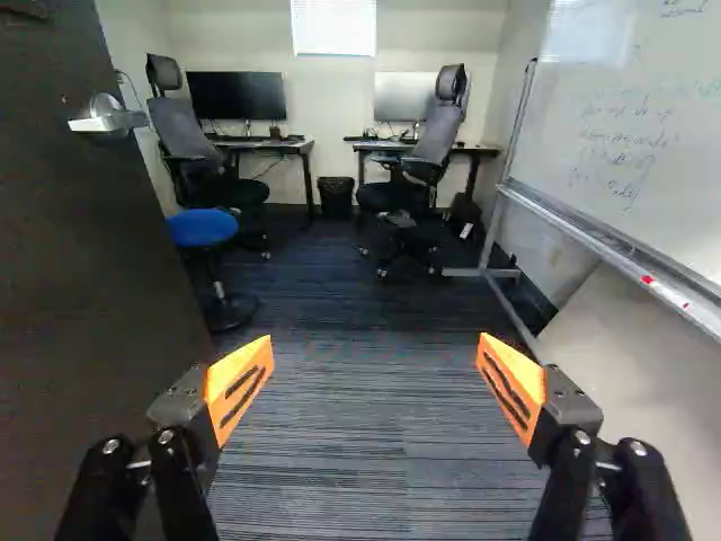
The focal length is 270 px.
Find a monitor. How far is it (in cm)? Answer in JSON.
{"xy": [223, 95], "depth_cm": 231.0}
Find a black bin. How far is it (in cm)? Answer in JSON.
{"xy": [336, 188], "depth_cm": 268.3}
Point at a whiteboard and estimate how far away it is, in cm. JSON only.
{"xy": [620, 138], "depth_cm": 78.7}
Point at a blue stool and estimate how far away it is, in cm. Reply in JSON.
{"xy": [201, 231], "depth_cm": 113.3}
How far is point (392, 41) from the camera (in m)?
2.226
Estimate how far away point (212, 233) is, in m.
1.140
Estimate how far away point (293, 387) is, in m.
1.131
